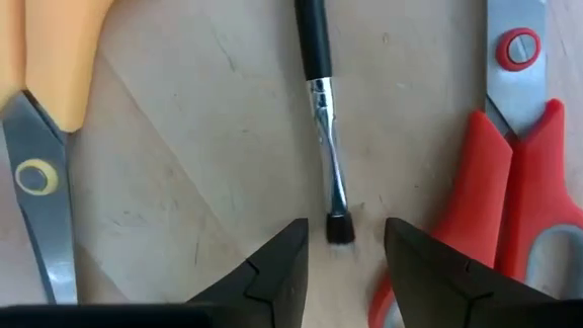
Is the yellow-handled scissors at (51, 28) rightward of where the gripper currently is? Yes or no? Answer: No
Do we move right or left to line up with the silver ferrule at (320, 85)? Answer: left
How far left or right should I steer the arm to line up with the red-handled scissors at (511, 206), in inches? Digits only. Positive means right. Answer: 1.8
